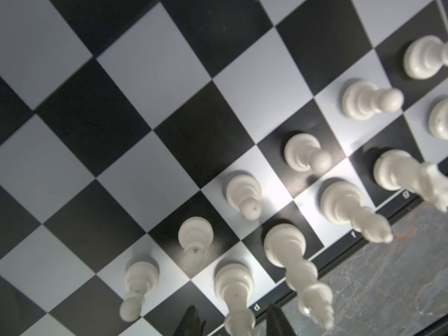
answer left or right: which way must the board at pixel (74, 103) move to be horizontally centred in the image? right
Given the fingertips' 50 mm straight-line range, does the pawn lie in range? yes
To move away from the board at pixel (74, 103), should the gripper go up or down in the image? down
